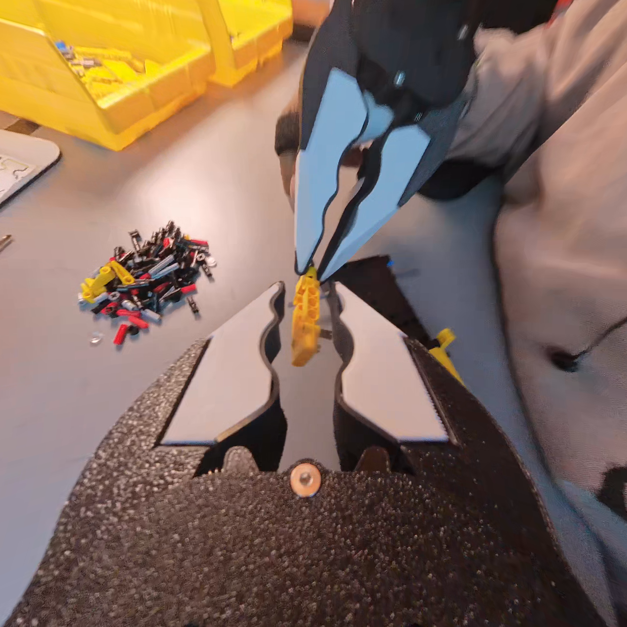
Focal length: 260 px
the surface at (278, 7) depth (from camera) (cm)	45
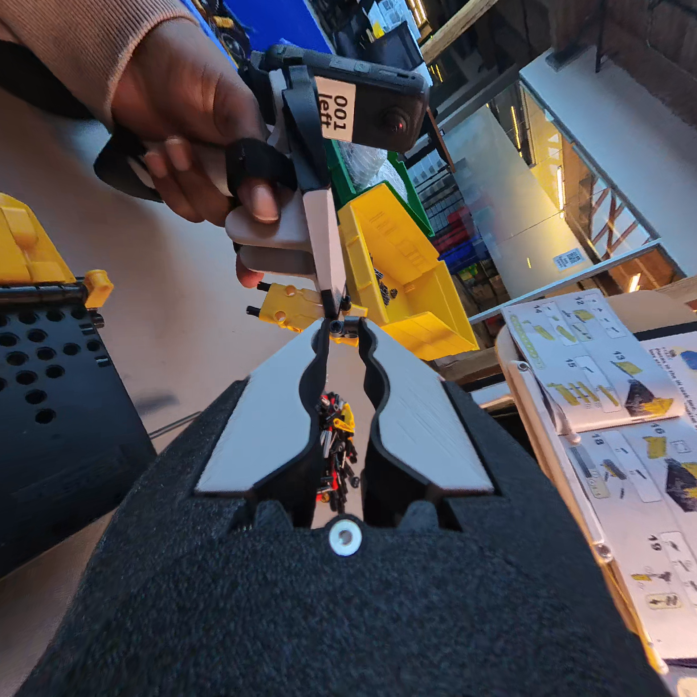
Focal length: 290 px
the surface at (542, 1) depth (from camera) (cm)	429
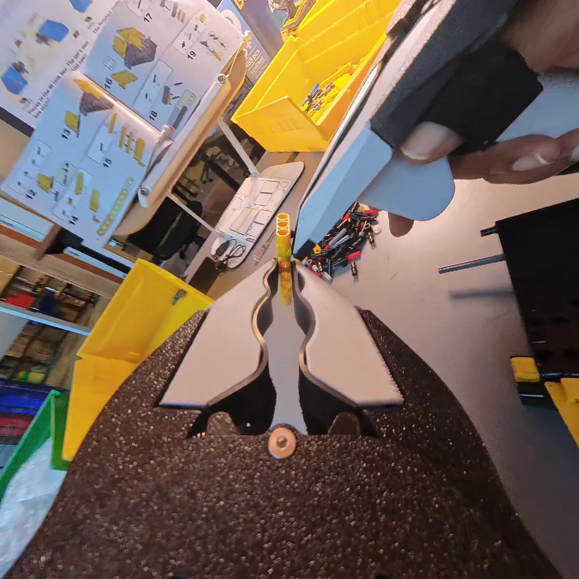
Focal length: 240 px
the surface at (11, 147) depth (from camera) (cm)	30
